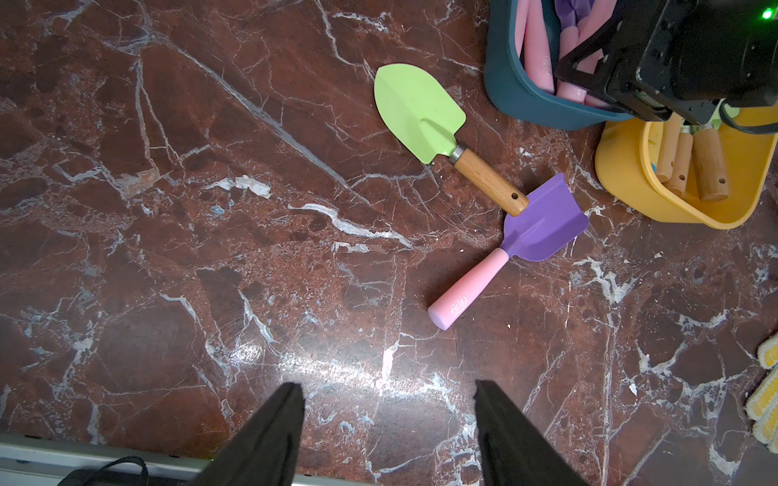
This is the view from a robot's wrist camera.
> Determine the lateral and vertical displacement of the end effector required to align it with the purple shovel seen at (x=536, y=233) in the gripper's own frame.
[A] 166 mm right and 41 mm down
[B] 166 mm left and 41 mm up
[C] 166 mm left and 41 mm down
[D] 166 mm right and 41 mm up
[A] 166 mm right and 41 mm down
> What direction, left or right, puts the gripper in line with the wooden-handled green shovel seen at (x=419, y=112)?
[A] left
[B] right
[B] right
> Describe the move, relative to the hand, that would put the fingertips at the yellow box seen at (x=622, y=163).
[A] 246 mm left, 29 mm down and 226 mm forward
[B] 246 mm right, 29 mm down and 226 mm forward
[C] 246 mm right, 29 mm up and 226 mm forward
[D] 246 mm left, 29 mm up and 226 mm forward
[C] 246 mm right, 29 mm up and 226 mm forward
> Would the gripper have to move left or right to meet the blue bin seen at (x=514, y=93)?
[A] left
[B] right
[B] right
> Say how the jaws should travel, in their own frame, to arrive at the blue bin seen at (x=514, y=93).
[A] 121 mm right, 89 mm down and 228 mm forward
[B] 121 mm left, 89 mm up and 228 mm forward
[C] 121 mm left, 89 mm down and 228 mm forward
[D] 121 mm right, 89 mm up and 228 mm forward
[D] 121 mm right, 89 mm up and 228 mm forward
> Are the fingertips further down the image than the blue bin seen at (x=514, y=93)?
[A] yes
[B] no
[A] yes
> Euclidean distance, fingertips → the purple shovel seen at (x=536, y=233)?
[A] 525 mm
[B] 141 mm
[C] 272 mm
[C] 272 mm
